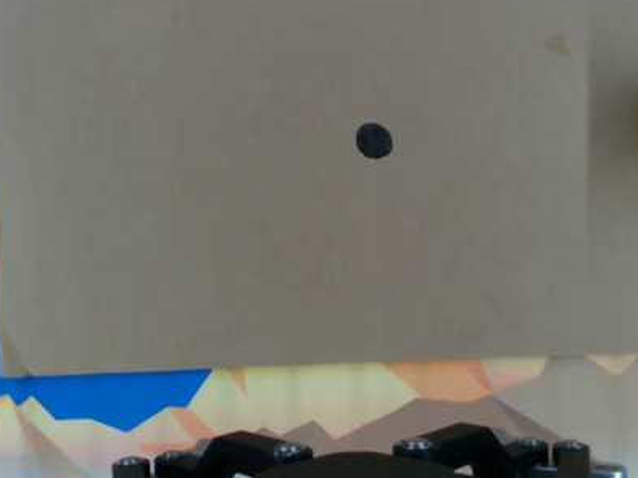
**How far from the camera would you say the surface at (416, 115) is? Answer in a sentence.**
In camera coordinates, the surface at (416, 115) has a depth of 17.1 in.

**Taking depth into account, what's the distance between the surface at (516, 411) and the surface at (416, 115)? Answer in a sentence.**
The surface at (516, 411) and the surface at (416, 115) sit about 7.5 in from each other.

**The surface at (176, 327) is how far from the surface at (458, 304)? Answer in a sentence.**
The surface at (176, 327) lies at a distance from the surface at (458, 304) of about 6.7 in.

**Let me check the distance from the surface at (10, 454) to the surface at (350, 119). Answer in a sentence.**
The surface at (10, 454) and the surface at (350, 119) sit about 11.3 in from each other.

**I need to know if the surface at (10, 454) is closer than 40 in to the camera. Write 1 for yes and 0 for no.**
1

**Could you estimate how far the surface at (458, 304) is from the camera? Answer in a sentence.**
The depth at the surface at (458, 304) is 17.1 in.

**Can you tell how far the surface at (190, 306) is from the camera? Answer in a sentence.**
In camera coordinates, the surface at (190, 306) has a depth of 17.4 in.

